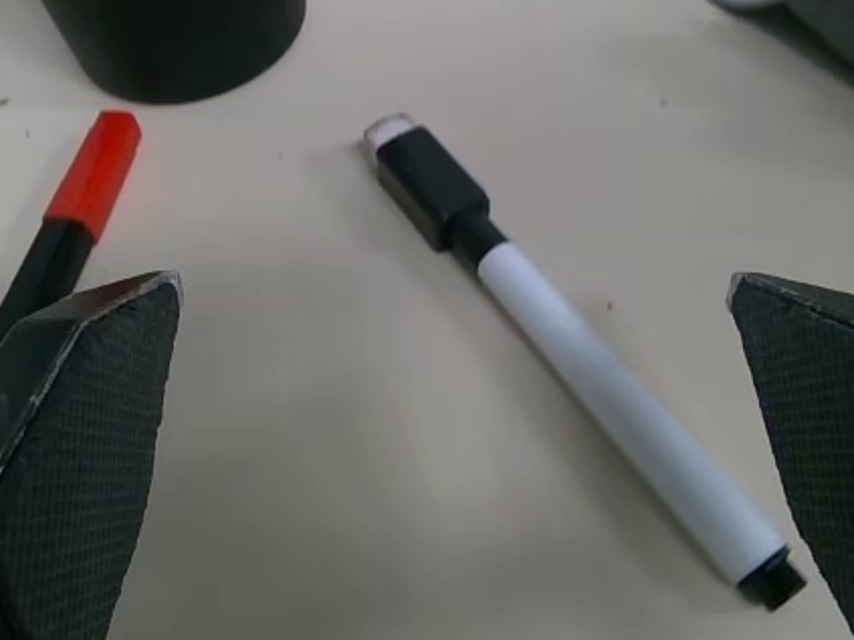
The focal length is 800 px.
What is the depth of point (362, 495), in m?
0.129
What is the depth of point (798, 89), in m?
0.178
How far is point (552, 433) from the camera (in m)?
0.135
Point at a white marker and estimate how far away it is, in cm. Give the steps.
Pixel: (418, 174)
Edge pixels: (375, 123), (786, 598)
Apparent size = √((786 - 375)² + (598 - 123)²) = 628 px
Physical size ≈ 11.3 cm
Depth = focal length · physical size / apparent size = 800 · 11.3 / 628 = 14.4 cm
